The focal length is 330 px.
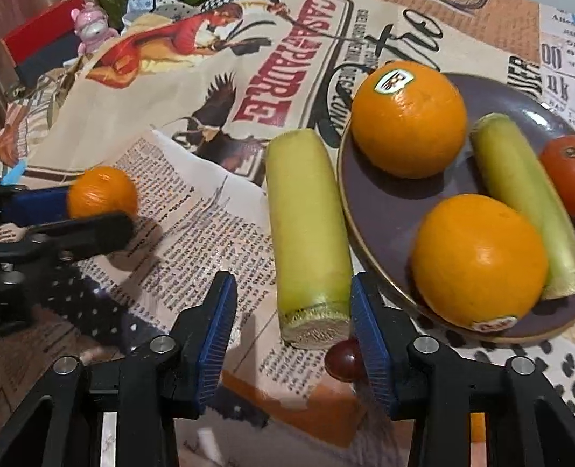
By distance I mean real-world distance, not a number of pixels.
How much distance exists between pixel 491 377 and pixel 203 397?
2.81 inches

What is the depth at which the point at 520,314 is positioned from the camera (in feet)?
0.342

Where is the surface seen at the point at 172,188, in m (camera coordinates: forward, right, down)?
(0.201, -0.073, -0.027)

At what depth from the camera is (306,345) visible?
0.468 feet

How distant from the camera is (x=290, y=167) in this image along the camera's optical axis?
165mm

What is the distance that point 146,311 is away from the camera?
6.10 inches

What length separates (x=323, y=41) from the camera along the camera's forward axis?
0.286m

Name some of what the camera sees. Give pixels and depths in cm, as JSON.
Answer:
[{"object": "pale cob", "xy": [309, 233], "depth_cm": 14.6}, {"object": "brown plate", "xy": [387, 217], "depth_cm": 17.1}]

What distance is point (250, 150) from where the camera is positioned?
204 millimetres

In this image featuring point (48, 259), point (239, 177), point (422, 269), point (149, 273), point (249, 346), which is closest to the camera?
point (48, 259)

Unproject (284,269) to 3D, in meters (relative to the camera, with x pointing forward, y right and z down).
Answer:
(0.143, -0.001, 0.015)

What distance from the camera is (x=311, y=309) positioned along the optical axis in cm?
12.9

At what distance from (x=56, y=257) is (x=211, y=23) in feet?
0.920

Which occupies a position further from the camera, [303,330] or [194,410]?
[303,330]

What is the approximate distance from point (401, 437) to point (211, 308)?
98 millimetres

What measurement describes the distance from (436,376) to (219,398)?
10.1cm

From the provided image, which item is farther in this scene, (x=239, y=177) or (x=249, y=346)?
(x=239, y=177)

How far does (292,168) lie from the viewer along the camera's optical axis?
16.4 cm
